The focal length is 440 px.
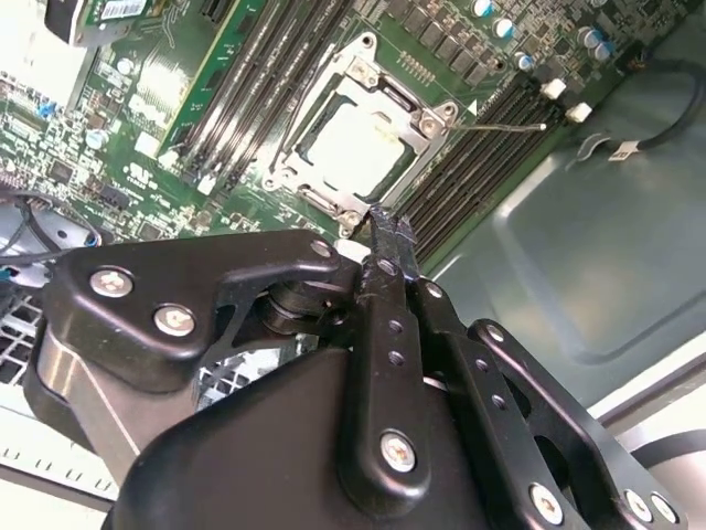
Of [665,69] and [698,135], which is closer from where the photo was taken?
[698,135]

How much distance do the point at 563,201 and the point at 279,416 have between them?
0.685 feet

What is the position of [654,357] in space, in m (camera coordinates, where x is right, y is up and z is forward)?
(0.098, -0.030, 0.140)

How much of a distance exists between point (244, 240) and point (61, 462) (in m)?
0.265

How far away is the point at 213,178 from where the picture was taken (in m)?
0.241

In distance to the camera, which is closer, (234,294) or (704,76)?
(234,294)

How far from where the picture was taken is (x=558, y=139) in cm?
24.3

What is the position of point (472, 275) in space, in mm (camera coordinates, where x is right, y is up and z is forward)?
(71, -7, 256)

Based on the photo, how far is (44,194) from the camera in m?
0.260

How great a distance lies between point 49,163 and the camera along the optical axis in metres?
0.250

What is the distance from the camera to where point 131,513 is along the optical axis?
0.158ft

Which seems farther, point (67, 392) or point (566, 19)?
point (566, 19)

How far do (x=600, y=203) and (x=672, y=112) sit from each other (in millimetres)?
48

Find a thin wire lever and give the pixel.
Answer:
(501, 126)

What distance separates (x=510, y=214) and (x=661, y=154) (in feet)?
0.276

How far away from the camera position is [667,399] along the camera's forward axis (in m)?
0.139

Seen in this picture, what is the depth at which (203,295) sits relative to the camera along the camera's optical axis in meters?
0.078

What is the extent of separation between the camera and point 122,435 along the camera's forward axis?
0.062 metres
